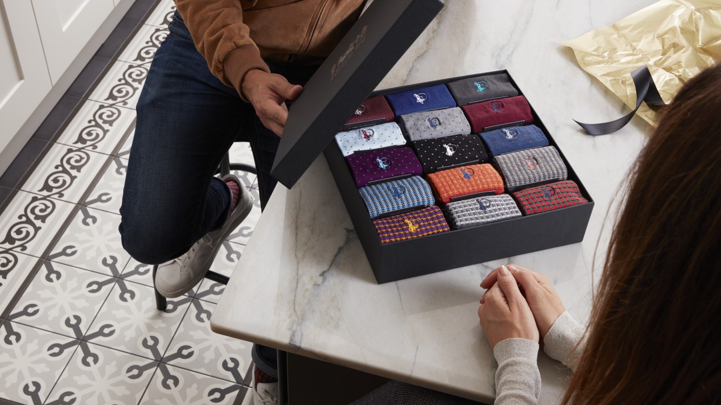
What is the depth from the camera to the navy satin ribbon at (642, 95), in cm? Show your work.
Opposite edges: (577, 124), (654, 82)
True span across the view ≈ 14.4 cm
Apparent span = √((654 − 577)² + (124 − 82)²) = 88 px
Focal length ≈ 680 px
Depth = focal length × true span / apparent span = 680 × 14.4 / 88 = 111.3 cm
